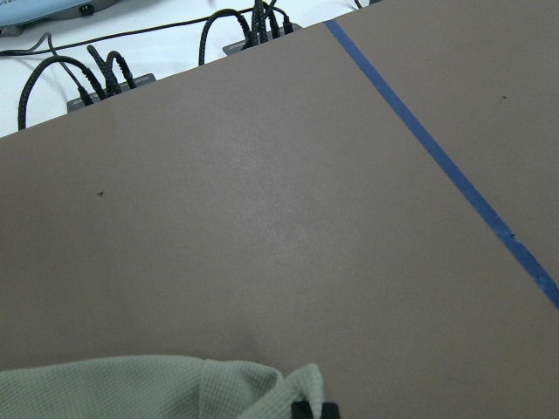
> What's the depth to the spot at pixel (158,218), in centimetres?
Around 25.6 centimetres.
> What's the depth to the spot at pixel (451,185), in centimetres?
Around 26.6 centimetres.
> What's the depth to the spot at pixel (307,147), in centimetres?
Around 28.2 centimetres.
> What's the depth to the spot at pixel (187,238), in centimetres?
Around 24.9 centimetres.
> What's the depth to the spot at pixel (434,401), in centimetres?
Around 20.5 centimetres.
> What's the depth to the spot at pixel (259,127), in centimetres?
Around 29.1 centimetres.
